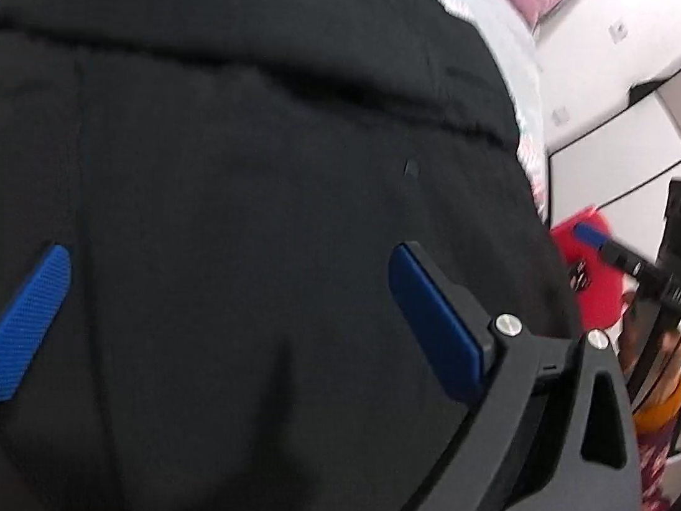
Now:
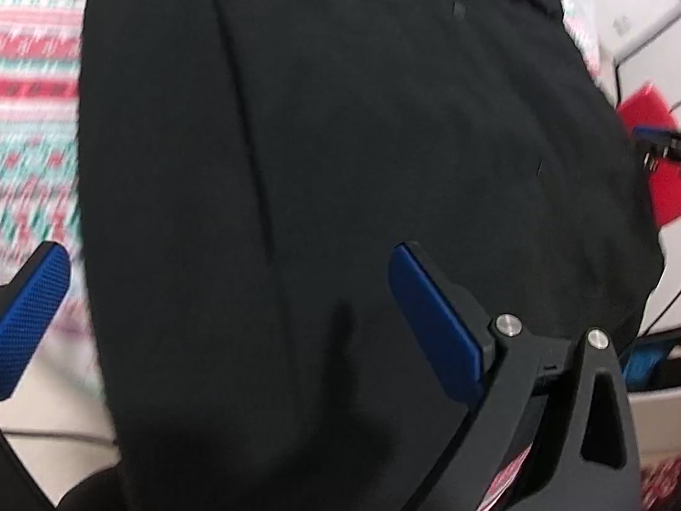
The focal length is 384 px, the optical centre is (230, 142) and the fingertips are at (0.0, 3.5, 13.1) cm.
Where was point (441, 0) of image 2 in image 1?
[393, 160]
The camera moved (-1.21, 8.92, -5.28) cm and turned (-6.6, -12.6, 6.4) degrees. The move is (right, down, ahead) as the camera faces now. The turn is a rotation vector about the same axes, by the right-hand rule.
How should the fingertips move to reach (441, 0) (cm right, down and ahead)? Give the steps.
In image 1: (393, 160)
Lens distortion: too large to triangulate
Depth by eye: about 26.5 cm
Right of the camera: about 17.4 cm
Down from the camera: about -11.7 cm
From the fingertips = (right, down, depth) - fingertips = (17.4, -11.7, 26.5) - (0.0, 3.5, 13.1) = (17.4, -15.2, 13.4) cm
Between the fingers? no
